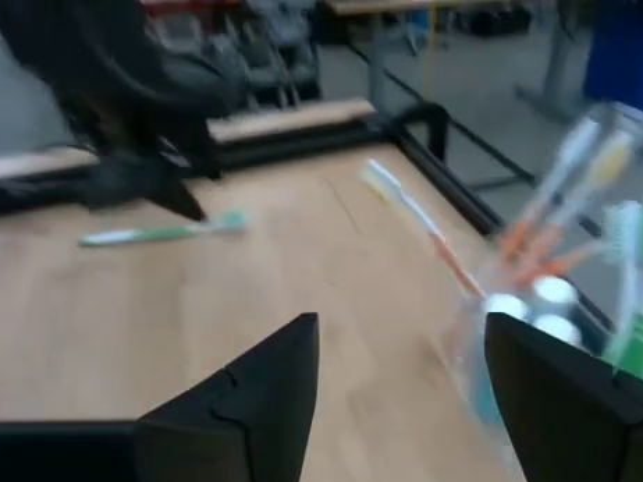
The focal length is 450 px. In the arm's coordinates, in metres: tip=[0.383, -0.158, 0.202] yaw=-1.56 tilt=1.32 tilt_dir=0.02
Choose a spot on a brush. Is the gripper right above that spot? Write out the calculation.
Brush: at (382, 181)
Going straight down, the gripper lands: below the image
Gap right in the image ≈ 0.003 m
Gap up in the image ≈ 0.192 m
Image right, in the arm's axes = (cos(yaw), sin(yaw)) = (cos(-1.56), sin(-1.56)) = (0.011, -1.000)
Image up, in the arm's axes = (-sin(yaw), cos(yaw)) = (1.000, 0.011)
Move = gap right · image right + gap up · image up = 0.003 · (0.011, -1.000) + 0.192 · (1.000, 0.011) = (0.192, -0.001) m
Goal = tip + move = (0.383, -0.158) + (0.192, -0.001) = (0.575, -0.159) m
Length of the move = √(0.192² + (-0.001)²) = 0.192 m
Lined up (within 0.02 m)? 0.192 ≥ 0.02, so no
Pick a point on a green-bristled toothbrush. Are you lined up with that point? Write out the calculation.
Green-bristled toothbrush: at (231, 222)
Going straight down, the gripper lands: below the image
Gap right in the image ≈ -0.161 m
Gap up in the image ≈ 0.355 m
Image right, in the arm's axes = (cos(yaw), sin(yaw)) = (cos(-1.56), sin(-1.56)) = (0.011, -1.000)
Image up, in the arm's axes = (-sin(yaw), cos(yaw)) = (1.000, 0.011)
Move = gap right · image right + gap up · image up = -0.161 · (0.011, -1.000) + 0.355 · (1.000, 0.011) = (0.353, 0.165) m
Goal = tip + move = (0.383, -0.158) + (0.353, 0.165) = (0.736, 0.007) m
Length of the move = √(0.353² + 0.165²) = 0.390 m
Lined up (within 0.02 m)? 0.390 ≥ 0.02, so no
